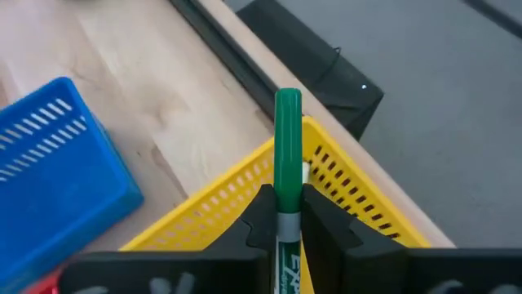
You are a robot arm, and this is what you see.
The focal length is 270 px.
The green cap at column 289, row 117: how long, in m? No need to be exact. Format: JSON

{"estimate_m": 0.05}

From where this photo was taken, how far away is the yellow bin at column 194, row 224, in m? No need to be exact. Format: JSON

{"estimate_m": 0.18}

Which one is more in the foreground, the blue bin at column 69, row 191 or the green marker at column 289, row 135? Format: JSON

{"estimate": "green marker"}

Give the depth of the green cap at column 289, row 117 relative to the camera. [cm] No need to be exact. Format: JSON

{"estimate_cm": 10}

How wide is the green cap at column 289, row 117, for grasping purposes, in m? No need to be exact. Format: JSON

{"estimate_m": 0.01}

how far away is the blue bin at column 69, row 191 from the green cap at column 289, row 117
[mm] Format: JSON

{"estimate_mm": 221}

